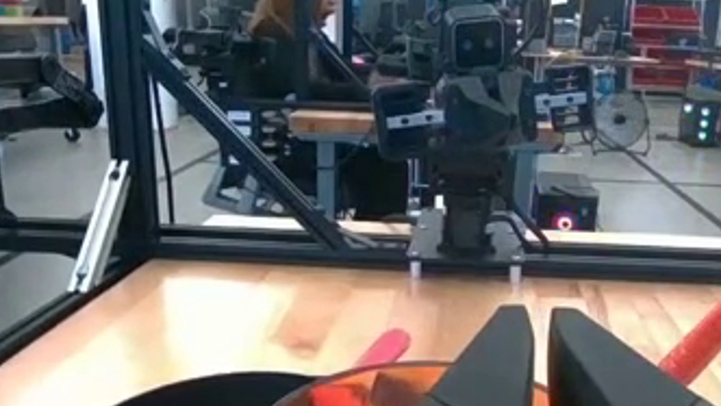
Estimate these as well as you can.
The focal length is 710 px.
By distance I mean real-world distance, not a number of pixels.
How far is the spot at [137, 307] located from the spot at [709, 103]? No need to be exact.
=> Approximately 4.97 metres.
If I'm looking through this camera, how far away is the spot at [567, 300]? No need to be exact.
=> About 0.71 metres from the camera.
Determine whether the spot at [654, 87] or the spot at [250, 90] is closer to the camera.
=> The spot at [250, 90], I think.
